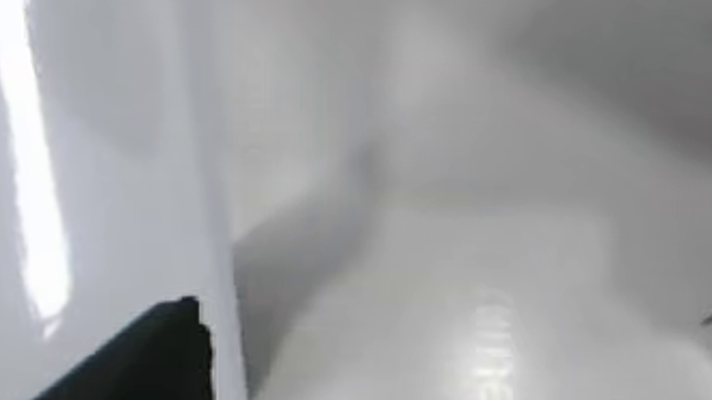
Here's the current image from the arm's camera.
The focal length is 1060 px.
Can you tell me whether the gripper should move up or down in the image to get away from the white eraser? down
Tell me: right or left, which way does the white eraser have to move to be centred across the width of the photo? left
